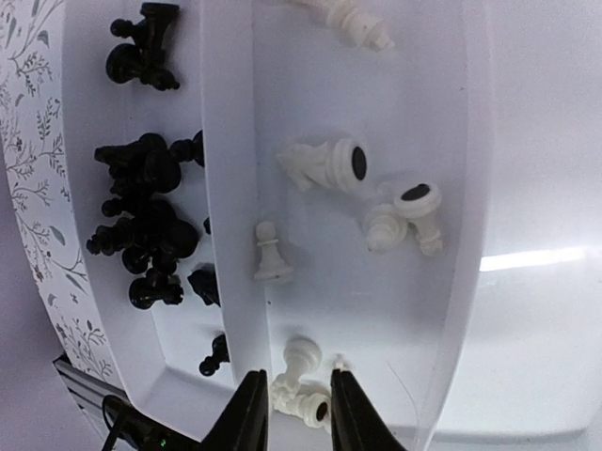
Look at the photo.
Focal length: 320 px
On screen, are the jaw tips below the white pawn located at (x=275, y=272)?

Yes.

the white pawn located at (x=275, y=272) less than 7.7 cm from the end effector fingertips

Yes.

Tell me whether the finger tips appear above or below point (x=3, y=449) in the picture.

Above.

